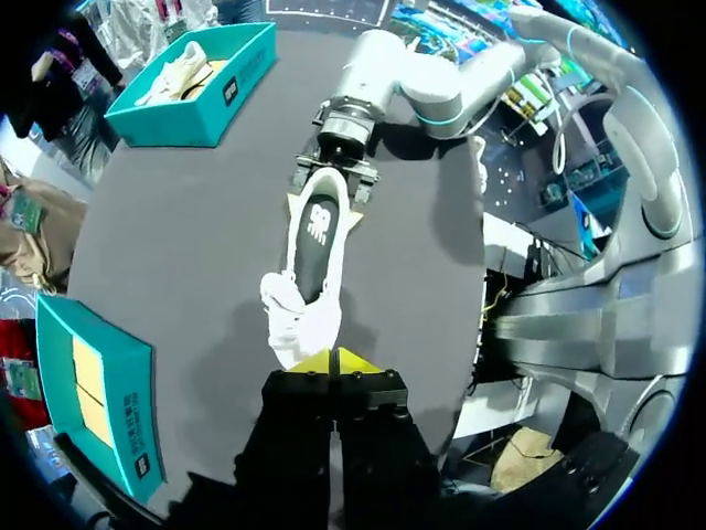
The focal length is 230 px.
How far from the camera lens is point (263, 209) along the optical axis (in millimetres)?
384

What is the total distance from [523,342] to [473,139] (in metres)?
0.617

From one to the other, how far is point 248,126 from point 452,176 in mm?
470

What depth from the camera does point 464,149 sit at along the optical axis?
1.643 ft

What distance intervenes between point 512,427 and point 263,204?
1.677 meters

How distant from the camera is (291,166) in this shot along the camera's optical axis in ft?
1.339

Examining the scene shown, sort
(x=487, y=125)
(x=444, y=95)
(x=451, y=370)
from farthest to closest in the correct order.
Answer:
(x=487, y=125), (x=451, y=370), (x=444, y=95)

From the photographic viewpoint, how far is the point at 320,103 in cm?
45.0

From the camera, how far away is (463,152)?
497mm

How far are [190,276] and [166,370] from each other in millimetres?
185

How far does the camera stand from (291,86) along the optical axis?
449 mm

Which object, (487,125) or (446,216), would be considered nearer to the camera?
(446,216)

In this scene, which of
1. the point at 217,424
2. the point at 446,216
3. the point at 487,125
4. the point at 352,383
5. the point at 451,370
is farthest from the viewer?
the point at 487,125

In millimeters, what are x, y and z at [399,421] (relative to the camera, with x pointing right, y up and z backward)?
(18, -52, -64)

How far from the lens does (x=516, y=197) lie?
5.050 ft

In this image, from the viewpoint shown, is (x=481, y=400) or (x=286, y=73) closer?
(x=286, y=73)

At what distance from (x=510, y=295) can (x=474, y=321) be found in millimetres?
445

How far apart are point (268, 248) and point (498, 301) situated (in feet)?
2.612

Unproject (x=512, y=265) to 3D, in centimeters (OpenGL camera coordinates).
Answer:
(63.4, -0.4, -72.3)

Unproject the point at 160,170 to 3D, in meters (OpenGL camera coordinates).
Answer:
(-0.399, 0.202, -0.356)

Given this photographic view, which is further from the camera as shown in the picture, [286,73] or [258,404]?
[286,73]

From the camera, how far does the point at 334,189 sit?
1.015 ft

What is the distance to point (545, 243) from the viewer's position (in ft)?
2.533
